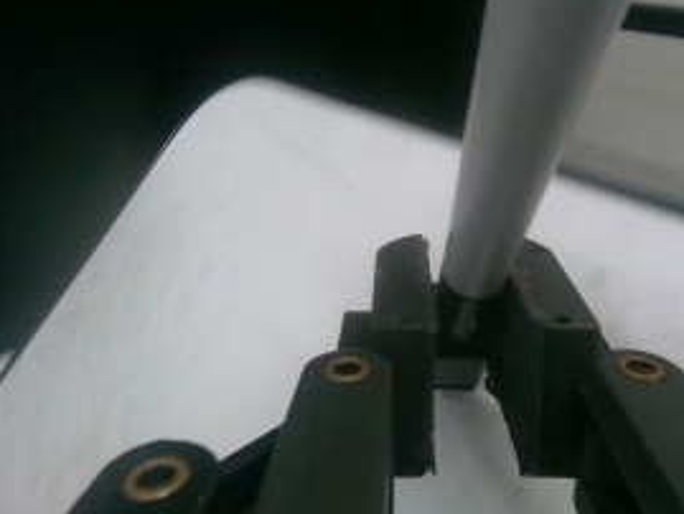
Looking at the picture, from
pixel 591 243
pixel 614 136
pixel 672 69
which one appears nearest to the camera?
pixel 591 243

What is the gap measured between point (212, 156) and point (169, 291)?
0.163 feet

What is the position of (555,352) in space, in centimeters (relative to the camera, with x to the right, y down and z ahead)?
(2.9, 1.3, 7.1)

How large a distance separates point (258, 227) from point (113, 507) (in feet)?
0.392

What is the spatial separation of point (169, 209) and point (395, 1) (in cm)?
103.3

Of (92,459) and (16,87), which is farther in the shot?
(16,87)

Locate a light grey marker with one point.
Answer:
(527, 100)

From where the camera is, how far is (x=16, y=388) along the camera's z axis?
0.208 m

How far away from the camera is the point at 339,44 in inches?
40.35

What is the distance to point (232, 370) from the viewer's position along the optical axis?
0.154 metres

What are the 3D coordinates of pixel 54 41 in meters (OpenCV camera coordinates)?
(-0.309, -0.234, 0.639)

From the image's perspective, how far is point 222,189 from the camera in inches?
7.42

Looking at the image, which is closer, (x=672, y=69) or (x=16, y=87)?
(x=16, y=87)

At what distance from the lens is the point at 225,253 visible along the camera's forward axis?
0.175m

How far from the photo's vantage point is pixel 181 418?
0.517 ft

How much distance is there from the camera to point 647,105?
1284 millimetres

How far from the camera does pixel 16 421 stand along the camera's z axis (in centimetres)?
20.0
